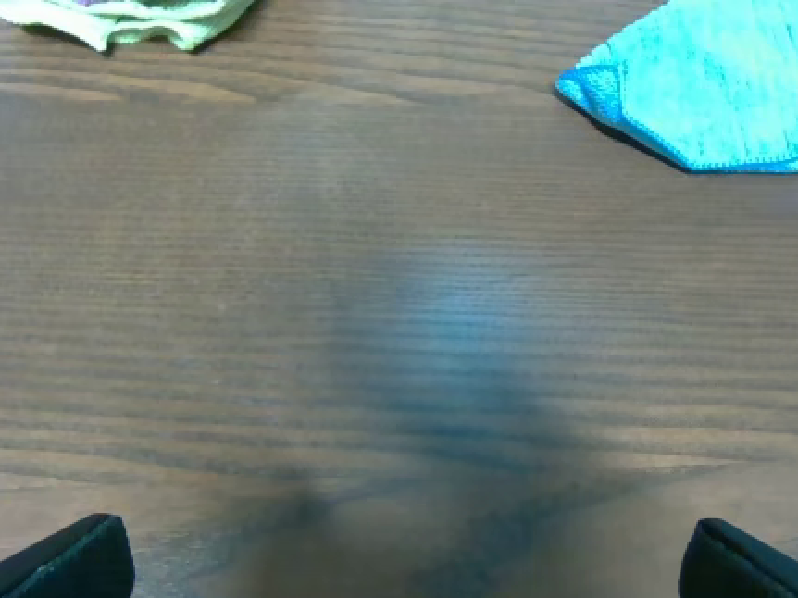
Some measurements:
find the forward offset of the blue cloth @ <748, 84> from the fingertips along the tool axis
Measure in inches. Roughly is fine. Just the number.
10
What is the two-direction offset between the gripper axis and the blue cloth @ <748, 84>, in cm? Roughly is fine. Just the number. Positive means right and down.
[+17, -5]
